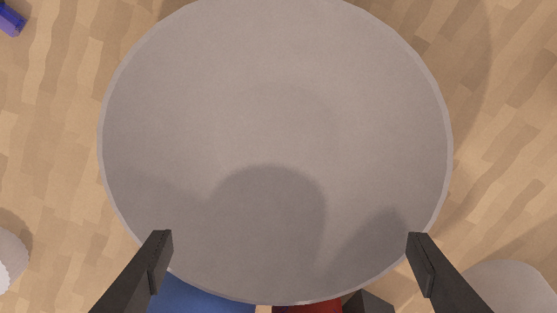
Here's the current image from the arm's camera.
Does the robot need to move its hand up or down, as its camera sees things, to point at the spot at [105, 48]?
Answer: up
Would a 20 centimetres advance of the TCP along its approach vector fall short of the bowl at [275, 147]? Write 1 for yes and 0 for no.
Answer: 0
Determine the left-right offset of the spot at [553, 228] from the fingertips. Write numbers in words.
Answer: right by nineteen centimetres
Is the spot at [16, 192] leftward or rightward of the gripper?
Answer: left
